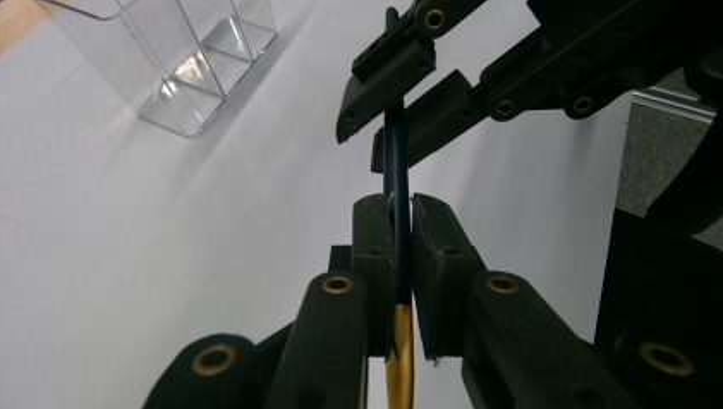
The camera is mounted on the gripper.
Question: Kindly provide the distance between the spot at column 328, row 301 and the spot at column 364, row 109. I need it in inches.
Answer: 2.7 in.

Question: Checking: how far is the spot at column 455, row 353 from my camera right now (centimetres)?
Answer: 8.1 cm.

